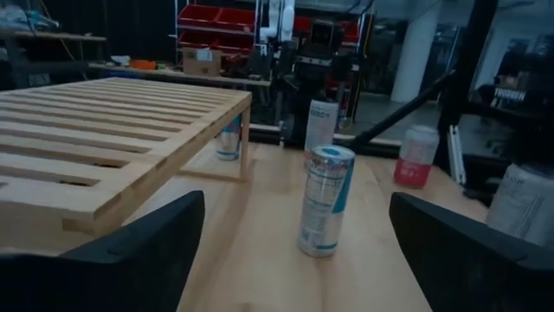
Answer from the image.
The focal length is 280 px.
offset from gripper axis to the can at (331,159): 4.8 cm right, 5.3 cm down
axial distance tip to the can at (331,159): 19.7 cm
